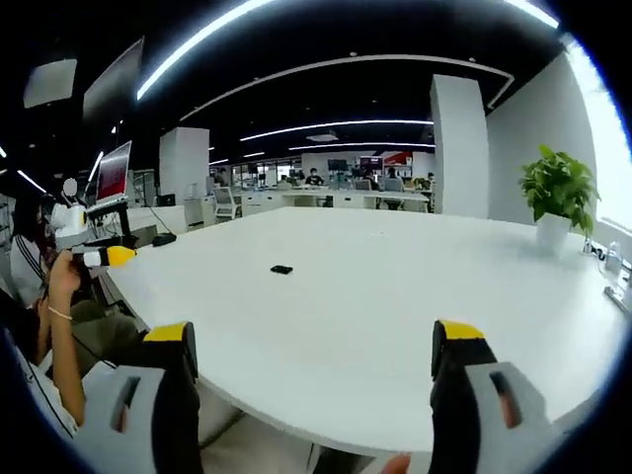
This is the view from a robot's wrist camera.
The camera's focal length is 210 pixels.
1. If you measured from the camera, would the point at (406, 215) or the point at (426, 370) be closer? Tell me briefly.
The closer one is the point at (426, 370).
2. If you measured from the camera, would the point at (477, 147) or the point at (442, 281) be closer? Tell me briefly.
The closer one is the point at (442, 281).
3. If you measured from the camera, would the point at (401, 279) or the point at (355, 138) be closer? Tell me briefly.
The closer one is the point at (401, 279).
4. Tell me how far into the scene the point at (436, 263) sits, measured from the camera. (in mm) A rough figure will do. Tell me briefly.
416 millimeters.
5. how far is the point at (406, 215) from the point at (436, 263) in real life
(in mm) A rough figure will do. Tell me briefly.
Close to 763 millimeters.
